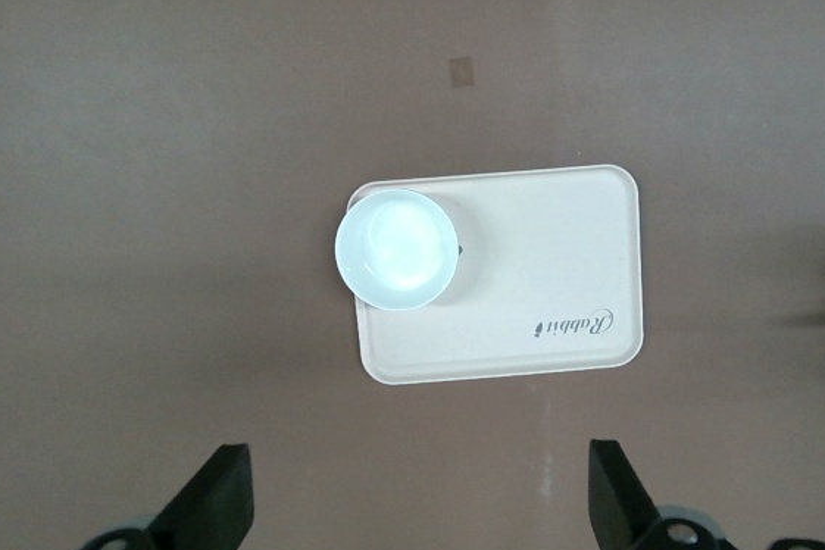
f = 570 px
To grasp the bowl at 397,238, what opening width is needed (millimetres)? approximately 119 millimetres
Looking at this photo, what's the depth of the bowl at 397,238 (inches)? approximately 23.2 inches
